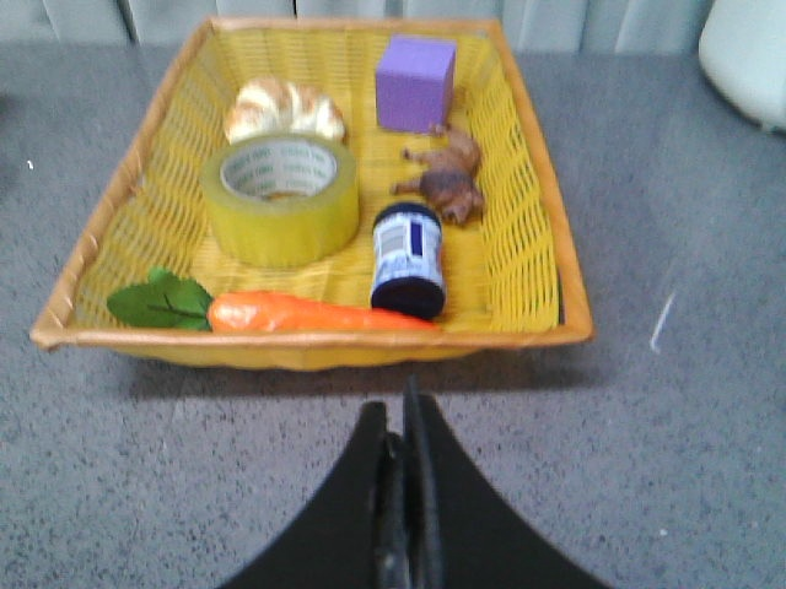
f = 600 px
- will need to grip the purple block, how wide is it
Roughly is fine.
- 7 centimetres
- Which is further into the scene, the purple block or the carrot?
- The purple block
